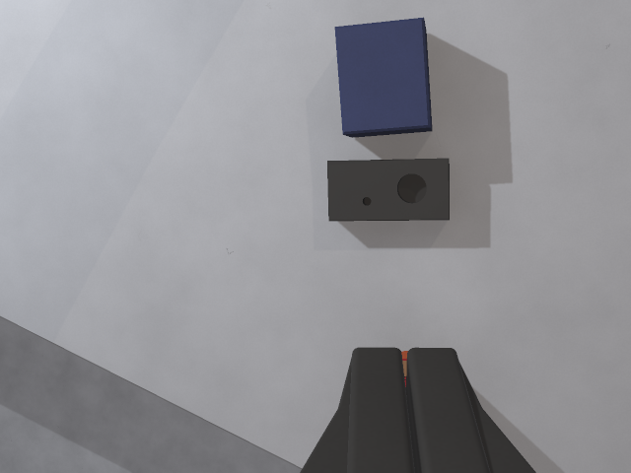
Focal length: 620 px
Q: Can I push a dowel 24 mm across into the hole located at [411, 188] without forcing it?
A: no
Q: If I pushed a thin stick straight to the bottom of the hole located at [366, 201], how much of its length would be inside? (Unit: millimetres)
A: 6
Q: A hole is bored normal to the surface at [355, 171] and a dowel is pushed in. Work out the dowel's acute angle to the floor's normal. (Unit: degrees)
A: 0
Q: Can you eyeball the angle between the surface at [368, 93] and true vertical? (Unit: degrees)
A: 90
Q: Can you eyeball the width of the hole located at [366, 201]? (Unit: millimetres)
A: 5
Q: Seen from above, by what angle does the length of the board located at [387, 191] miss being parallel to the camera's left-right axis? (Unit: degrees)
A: 2
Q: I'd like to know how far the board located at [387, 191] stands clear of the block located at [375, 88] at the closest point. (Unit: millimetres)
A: 13
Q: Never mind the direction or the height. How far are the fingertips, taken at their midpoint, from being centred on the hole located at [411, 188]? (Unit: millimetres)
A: 36
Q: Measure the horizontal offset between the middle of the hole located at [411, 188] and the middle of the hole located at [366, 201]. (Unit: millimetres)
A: 25
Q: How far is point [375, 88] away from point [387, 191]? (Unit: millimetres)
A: 53
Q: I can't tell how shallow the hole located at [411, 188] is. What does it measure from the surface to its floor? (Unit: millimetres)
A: 7
